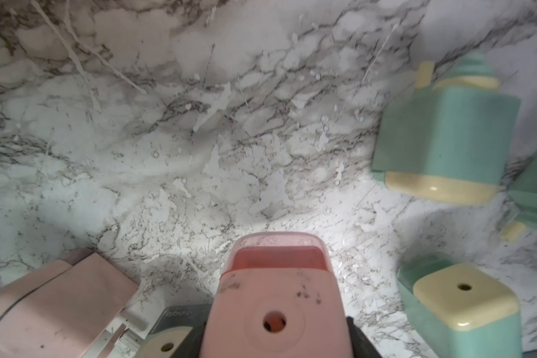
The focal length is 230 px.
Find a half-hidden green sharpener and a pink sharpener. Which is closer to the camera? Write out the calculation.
Half-hidden green sharpener: pixel (462, 308), depth ≈ 16.7 cm
Pink sharpener: pixel (289, 327), depth ≈ 7.9 cm
Depths: 7.9 < 16.7
Closer: pink sharpener
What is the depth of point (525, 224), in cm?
21.6
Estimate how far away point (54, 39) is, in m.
0.17
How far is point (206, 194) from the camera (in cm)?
20.7
